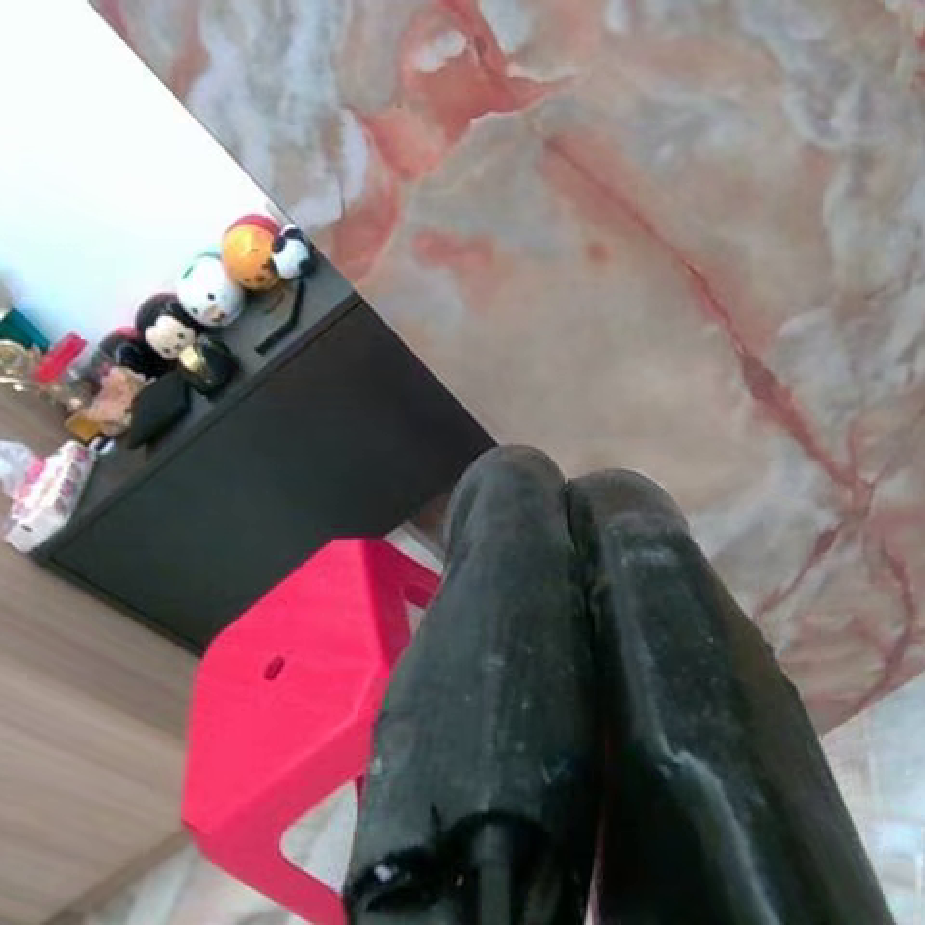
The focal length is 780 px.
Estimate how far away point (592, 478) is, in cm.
9.0
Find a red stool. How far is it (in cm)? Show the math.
Pixel: (291, 679)
Edge pixels: (247, 882), (341, 541)
Span in pixels = √((341 − 247)² + (882 − 541)²) = 354 px
Physical span ≈ 34.5 cm
Depth = focal length × physical span / span in pixels = 780 × 34.5 / 354 = 76.0 cm
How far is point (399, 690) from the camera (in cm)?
6.1
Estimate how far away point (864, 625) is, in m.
0.555
